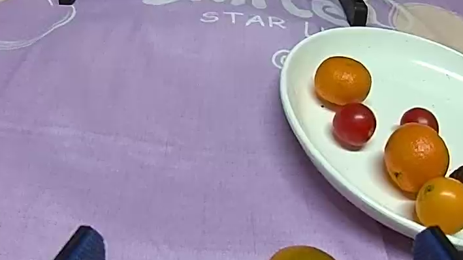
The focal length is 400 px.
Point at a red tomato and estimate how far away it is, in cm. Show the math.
Position in the image: (353, 122)
Endpoints: (338, 140), (370, 108)
Apparent size = √((370 - 338)² + (140 - 108)²) = 45 px
Actual size ≈ 3.1 cm
Distance = focal length × actual size / apparent size = 400 × 3.1 / 45 = 27.6 cm
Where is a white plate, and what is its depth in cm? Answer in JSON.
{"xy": [415, 72], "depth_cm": 36.9}
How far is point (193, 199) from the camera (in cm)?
23.0
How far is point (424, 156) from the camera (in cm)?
22.9
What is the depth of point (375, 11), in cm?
48.7
